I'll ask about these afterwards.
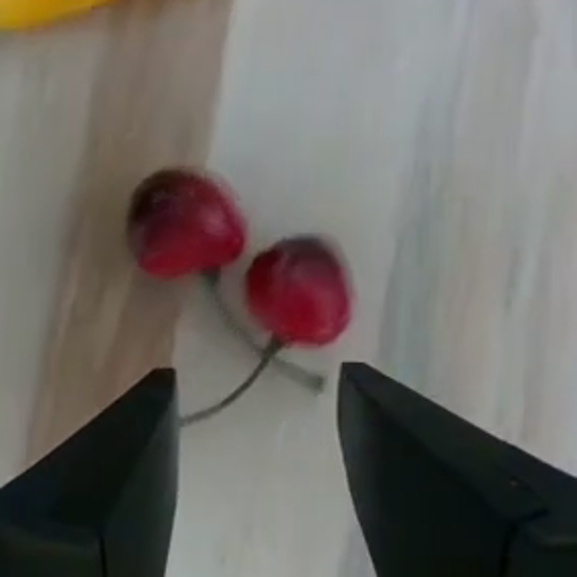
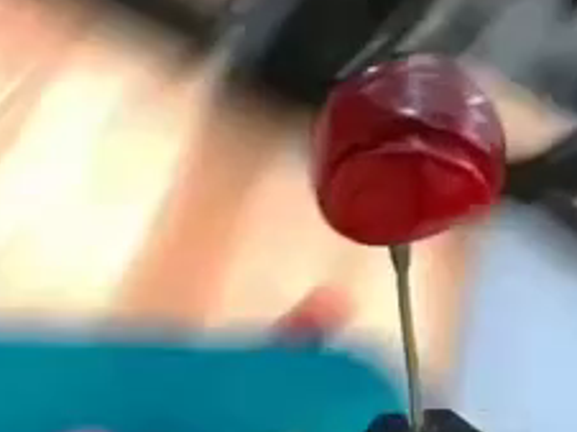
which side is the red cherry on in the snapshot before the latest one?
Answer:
left
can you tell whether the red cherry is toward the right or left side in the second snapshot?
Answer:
right
